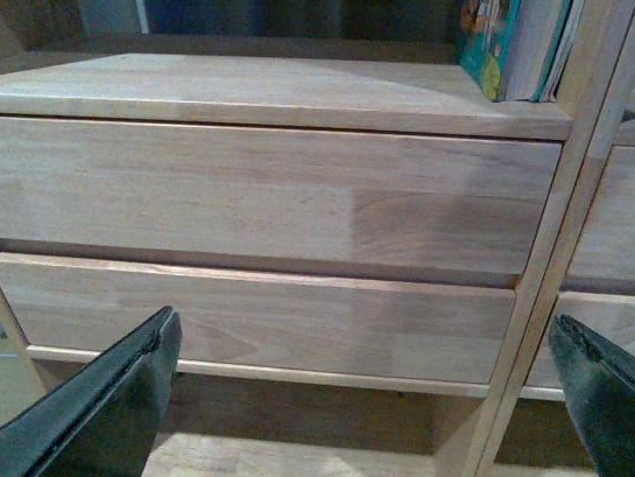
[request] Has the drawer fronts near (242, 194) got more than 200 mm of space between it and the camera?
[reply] yes
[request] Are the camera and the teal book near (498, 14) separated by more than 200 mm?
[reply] yes
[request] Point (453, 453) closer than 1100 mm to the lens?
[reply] yes
